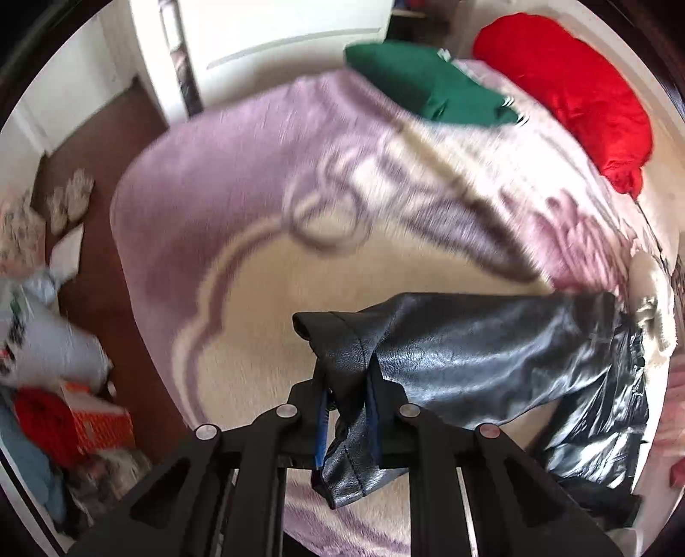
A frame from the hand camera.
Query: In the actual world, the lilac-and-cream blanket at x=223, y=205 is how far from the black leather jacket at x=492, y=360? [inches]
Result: 12.3 in
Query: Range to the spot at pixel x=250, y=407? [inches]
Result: 8.2 in
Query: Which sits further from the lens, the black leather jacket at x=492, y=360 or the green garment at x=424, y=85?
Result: The green garment
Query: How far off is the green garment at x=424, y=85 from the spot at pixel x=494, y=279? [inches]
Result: 14.0 in
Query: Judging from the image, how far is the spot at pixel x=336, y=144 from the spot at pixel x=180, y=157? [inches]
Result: 8.9 in
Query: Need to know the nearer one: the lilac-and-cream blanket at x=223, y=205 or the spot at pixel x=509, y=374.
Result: The spot at pixel x=509, y=374
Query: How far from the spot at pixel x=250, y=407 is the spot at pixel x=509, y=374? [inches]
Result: 9.2 in
